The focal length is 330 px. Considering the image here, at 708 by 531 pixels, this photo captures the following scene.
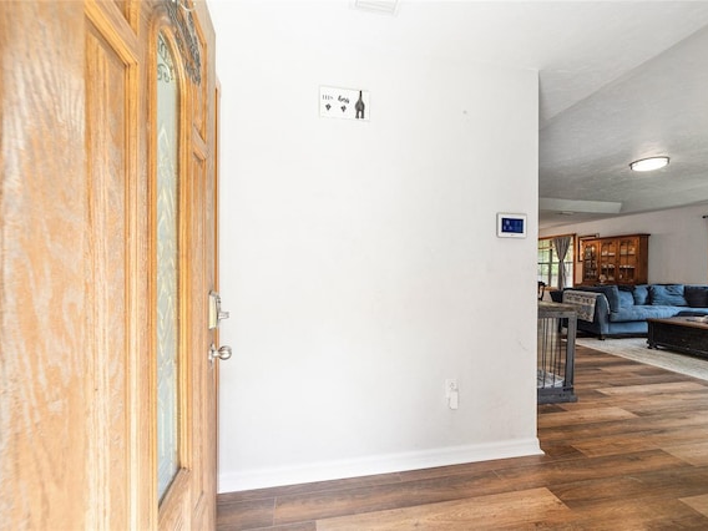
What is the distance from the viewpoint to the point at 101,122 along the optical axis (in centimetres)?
48

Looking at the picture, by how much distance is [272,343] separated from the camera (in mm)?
1870

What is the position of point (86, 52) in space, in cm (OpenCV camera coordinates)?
(-35, -28, 45)

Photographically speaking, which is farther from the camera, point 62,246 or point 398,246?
point 398,246

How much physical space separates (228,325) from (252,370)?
0.28 m

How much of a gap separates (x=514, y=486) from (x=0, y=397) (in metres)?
2.22

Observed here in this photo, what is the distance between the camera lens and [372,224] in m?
1.97

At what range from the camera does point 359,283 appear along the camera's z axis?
6.42 ft

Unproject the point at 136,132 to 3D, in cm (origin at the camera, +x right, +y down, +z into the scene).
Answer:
(-36, -22, 56)

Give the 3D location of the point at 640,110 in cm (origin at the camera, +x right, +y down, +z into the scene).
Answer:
(246, -133, 282)

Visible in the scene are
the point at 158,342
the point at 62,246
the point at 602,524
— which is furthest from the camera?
the point at 602,524

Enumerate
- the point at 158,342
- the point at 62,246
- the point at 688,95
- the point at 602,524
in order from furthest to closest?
the point at 688,95, the point at 602,524, the point at 158,342, the point at 62,246

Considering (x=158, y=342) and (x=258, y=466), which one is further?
(x=258, y=466)

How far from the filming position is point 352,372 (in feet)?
6.38

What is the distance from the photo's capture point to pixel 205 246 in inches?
40.2

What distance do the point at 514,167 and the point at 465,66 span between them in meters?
0.69

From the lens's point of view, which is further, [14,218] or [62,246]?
[62,246]

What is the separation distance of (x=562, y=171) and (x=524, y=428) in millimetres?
3921

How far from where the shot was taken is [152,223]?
0.62 meters

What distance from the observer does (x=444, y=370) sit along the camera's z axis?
2036 mm

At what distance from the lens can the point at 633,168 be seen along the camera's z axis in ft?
13.5

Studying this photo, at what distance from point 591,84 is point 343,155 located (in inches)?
71.1

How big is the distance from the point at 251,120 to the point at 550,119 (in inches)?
96.8
